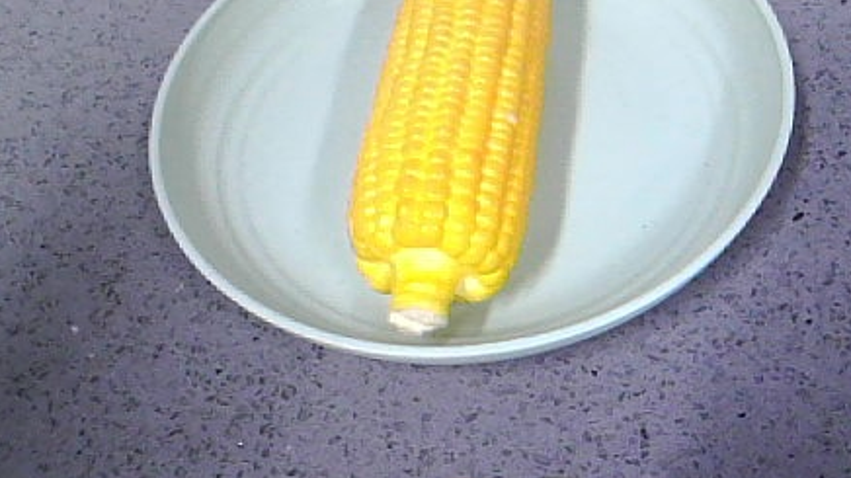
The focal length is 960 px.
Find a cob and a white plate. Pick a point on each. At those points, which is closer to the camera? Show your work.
Cob: pixel (445, 164), depth: about 25.1 cm
White plate: pixel (672, 88), depth: about 30.7 cm
Comparison: 25.1 < 30.7
Answer: cob
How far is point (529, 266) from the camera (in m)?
0.285
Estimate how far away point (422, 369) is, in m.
0.268
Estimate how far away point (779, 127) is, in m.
0.274
